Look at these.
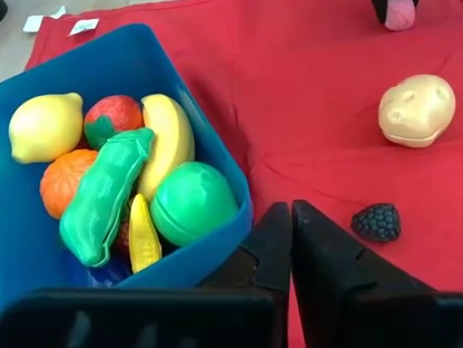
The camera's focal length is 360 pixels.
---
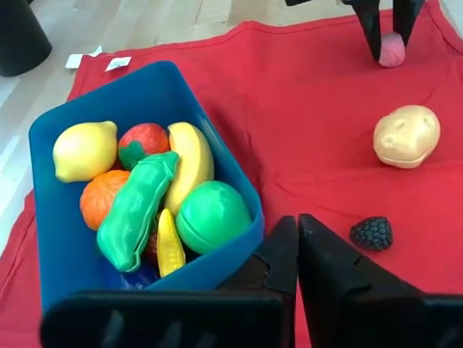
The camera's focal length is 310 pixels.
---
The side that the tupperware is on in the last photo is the left.
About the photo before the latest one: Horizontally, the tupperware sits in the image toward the left.
